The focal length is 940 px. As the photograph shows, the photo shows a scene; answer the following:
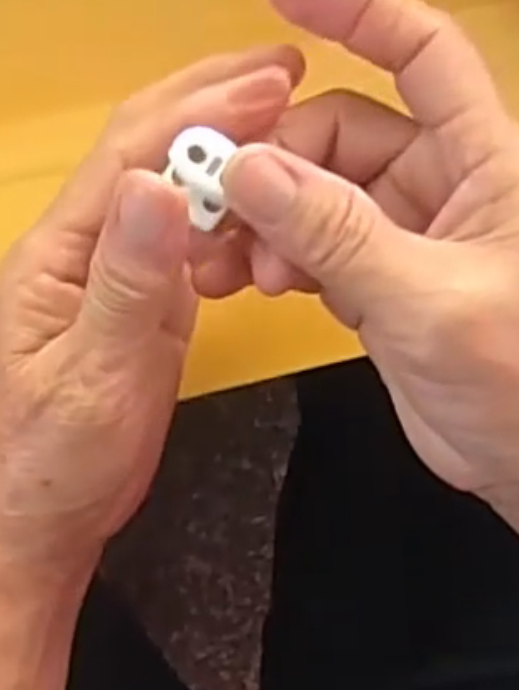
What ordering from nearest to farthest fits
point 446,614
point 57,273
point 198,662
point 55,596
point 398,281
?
point 398,281, point 57,273, point 55,596, point 446,614, point 198,662

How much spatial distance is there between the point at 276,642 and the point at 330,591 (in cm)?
4.3

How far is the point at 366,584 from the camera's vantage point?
1.640ft

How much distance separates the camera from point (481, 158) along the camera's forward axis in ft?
0.781

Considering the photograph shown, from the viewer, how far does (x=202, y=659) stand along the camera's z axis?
83.8 centimetres

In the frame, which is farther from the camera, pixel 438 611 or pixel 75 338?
pixel 438 611

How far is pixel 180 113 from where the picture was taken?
0.794 feet

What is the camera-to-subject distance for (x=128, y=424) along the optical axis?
0.253 m

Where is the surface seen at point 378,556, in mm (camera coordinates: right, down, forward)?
(63, 113, 500)

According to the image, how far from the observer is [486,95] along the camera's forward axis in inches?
9.48

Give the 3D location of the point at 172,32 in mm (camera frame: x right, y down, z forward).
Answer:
(-34, -120, 363)

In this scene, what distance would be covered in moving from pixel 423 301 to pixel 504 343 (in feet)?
0.071

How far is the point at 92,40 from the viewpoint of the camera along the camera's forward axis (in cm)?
35.9

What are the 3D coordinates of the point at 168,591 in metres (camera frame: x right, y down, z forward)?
(-0.082, 0.222, 0.832)

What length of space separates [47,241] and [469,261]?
11.1 centimetres

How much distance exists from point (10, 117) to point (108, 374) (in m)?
0.151

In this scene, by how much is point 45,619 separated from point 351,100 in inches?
7.11

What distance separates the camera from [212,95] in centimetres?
24.3

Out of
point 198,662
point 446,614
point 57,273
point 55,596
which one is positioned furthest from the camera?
point 198,662

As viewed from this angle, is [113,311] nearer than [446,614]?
Yes

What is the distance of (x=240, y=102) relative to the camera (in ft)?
0.796

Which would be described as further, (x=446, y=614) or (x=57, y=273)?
(x=446, y=614)

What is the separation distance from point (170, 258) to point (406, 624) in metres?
0.322
